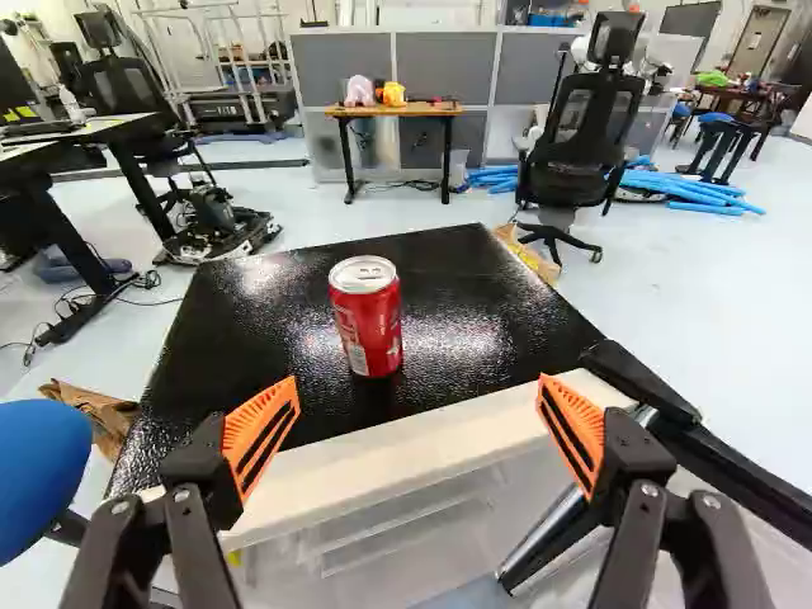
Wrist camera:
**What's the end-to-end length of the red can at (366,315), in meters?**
~0.113 m

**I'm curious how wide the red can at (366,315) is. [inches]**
~2.1 in

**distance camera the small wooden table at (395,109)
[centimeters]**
~221.6 cm

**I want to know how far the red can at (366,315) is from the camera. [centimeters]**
~24.2 cm

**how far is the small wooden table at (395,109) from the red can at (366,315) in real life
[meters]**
~2.492 m

